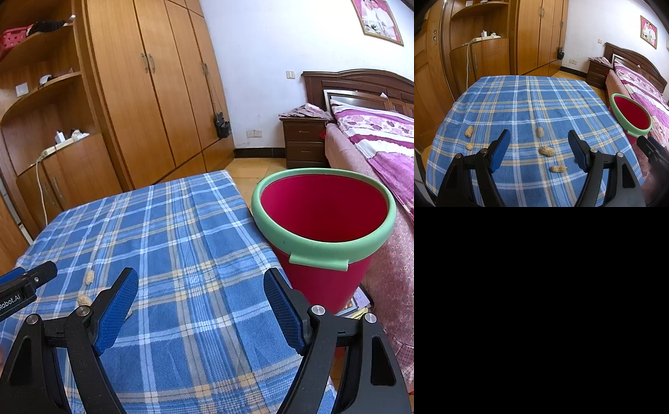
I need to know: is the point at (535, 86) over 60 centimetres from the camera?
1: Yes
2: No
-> 2
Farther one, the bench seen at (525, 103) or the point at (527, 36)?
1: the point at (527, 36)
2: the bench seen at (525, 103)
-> 1
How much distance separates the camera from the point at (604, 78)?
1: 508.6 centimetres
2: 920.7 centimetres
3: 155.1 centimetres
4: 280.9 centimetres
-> 3
